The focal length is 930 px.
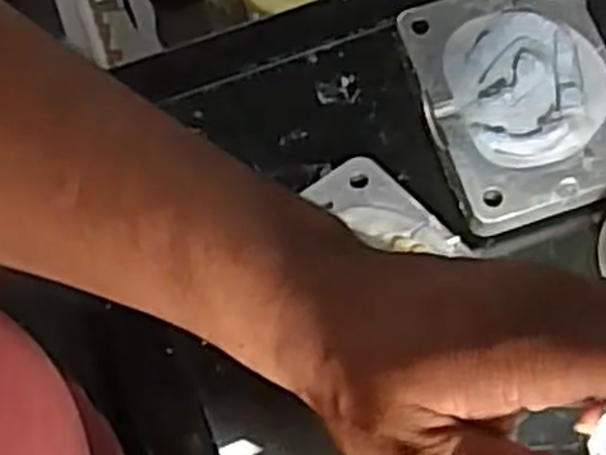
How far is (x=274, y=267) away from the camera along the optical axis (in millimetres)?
280

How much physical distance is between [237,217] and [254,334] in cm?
3.8

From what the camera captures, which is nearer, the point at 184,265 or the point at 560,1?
the point at 184,265

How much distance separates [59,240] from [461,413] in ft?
0.464

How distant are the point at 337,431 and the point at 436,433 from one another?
4.0 centimetres

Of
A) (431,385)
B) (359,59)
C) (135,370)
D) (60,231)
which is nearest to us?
(431,385)

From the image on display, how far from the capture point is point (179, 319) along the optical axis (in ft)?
0.981

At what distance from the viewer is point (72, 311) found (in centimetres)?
51.9

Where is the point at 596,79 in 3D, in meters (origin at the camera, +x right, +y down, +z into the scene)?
(0.167, -0.084, 0.514)

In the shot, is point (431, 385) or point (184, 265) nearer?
point (431, 385)

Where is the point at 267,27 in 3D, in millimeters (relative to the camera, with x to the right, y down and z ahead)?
(-22, -125, 577)

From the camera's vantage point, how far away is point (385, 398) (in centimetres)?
24.3

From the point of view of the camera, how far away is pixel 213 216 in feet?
0.959

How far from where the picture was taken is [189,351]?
513 millimetres

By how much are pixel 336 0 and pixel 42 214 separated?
0.338 metres

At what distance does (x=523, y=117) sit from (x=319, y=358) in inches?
11.51

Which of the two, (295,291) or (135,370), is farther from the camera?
(135,370)

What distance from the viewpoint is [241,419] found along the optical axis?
0.503 metres

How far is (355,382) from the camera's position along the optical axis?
10.00 inches

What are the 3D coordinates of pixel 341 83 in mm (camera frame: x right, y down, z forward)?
(23, -88, 561)

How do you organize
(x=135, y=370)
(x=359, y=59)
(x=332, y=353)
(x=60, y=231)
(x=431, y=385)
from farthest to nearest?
1. (x=359, y=59)
2. (x=135, y=370)
3. (x=60, y=231)
4. (x=332, y=353)
5. (x=431, y=385)

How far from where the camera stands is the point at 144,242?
0.288 metres
